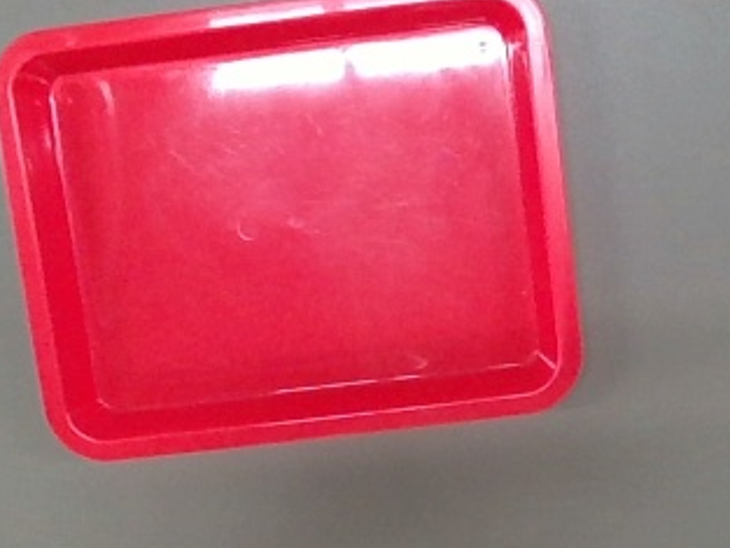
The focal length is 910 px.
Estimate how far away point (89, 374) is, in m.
0.58
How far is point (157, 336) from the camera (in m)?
0.58
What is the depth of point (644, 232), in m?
0.57
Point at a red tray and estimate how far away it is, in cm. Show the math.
Pixel: (290, 211)
Endpoints: (19, 249), (563, 186)
Size in the image = sqrt((563 - 19)^2 + (249 - 186)^2) = 548 px
Physical size ≈ 33.0 cm
Distance = focal length * physical size / size in the image = 910 * 33.0 / 548 = 54.8 cm
